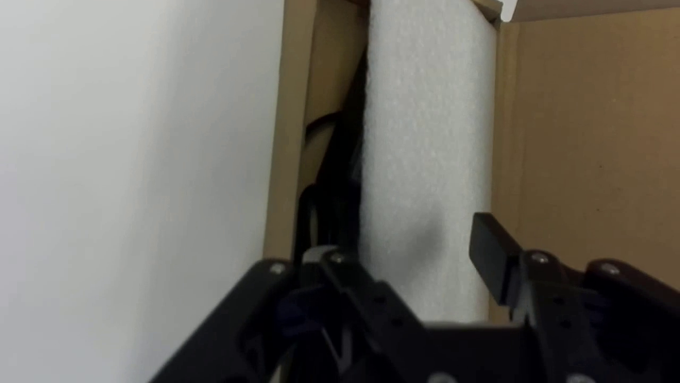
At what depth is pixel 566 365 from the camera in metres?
0.07

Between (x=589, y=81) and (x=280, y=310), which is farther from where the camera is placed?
(x=589, y=81)

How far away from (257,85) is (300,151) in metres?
0.06

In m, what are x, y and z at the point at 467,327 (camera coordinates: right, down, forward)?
(0.030, 0.033, 0.095)

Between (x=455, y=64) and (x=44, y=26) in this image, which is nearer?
(x=44, y=26)

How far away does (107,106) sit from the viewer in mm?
177

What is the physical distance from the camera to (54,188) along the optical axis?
16.7 centimetres

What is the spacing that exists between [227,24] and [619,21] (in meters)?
0.21

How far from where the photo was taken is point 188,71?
19.4 centimetres

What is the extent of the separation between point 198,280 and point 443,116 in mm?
149

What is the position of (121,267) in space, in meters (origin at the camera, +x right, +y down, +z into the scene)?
(-0.103, 0.034, 0.180)

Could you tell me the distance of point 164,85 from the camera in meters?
0.19

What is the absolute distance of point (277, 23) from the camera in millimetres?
217

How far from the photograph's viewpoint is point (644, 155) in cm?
21.2

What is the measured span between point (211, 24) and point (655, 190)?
251 mm

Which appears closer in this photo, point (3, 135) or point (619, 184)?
point (3, 135)

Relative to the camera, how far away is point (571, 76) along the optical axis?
0.23 metres

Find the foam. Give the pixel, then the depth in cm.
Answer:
(427, 122), 18.8 cm
